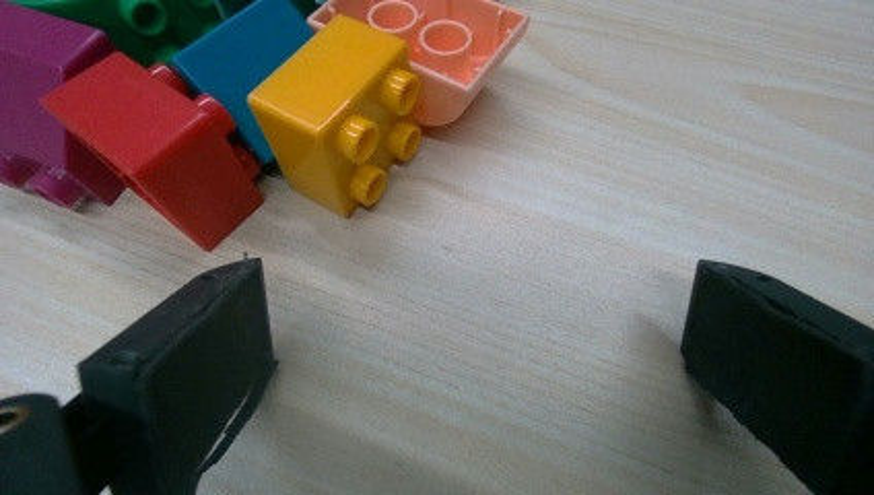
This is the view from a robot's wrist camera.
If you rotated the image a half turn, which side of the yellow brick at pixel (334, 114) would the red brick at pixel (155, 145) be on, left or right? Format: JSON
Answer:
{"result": "right"}
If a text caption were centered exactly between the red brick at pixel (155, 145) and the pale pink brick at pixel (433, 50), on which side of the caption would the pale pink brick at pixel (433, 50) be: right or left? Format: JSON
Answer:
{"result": "right"}
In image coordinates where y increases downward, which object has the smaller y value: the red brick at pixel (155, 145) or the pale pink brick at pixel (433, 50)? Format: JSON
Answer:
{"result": "the pale pink brick"}
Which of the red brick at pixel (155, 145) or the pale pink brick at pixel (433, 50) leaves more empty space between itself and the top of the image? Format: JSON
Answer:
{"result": "the red brick"}
